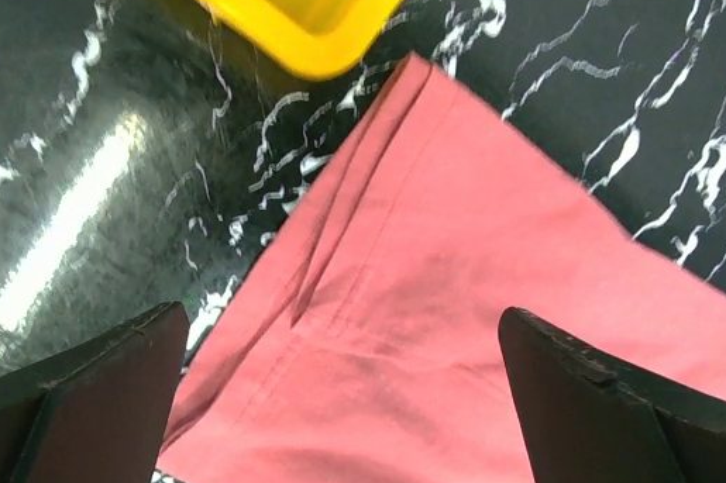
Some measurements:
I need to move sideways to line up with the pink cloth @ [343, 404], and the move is 2 mm left.
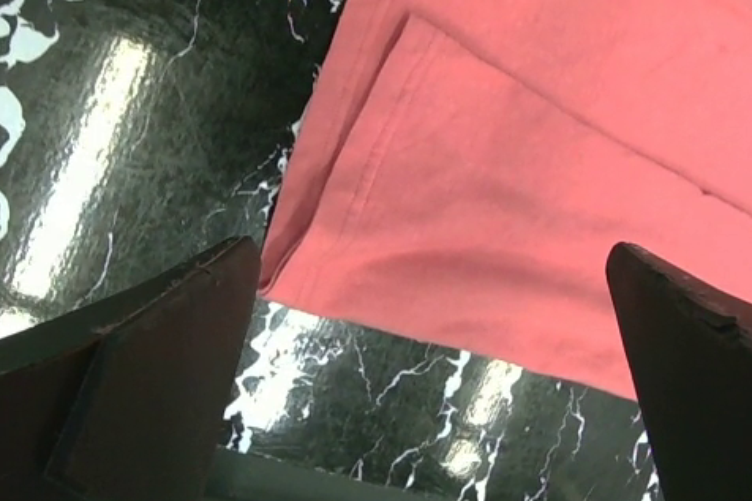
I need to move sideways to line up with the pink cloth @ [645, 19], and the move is 110 mm right.
